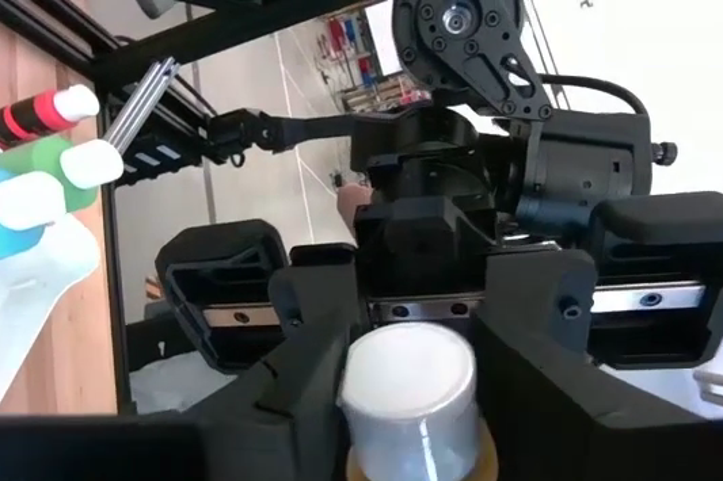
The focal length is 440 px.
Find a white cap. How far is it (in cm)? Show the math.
Pixel: (23, 198)
Edge pixels: (19, 175), (34, 227)
Size in the image = sqrt((34 - 19)^2 + (227 - 175)^2) = 54 px
True size: about 2.8 cm
Depth = focal length * true size / size in the image = 440 * 2.8 / 54 = 22.8 cm
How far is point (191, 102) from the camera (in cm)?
72.7
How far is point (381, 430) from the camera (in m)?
0.075
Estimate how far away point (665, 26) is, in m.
3.271
